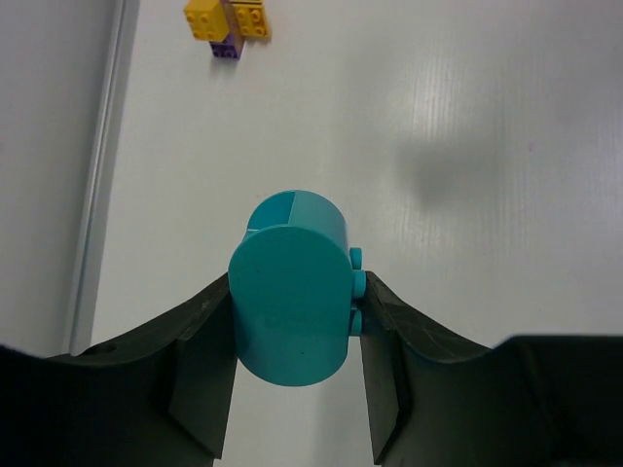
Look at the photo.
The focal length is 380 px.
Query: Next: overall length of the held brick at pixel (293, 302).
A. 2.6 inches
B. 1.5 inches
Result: A
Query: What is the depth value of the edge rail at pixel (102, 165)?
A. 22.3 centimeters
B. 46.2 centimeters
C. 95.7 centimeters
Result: B
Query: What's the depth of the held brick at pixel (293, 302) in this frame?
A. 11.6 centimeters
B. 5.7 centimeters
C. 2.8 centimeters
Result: A
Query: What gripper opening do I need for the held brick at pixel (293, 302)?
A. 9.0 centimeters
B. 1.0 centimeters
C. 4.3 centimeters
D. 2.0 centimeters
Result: C
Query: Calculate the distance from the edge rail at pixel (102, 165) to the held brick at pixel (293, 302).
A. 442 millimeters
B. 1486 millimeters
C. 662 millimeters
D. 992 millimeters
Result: A
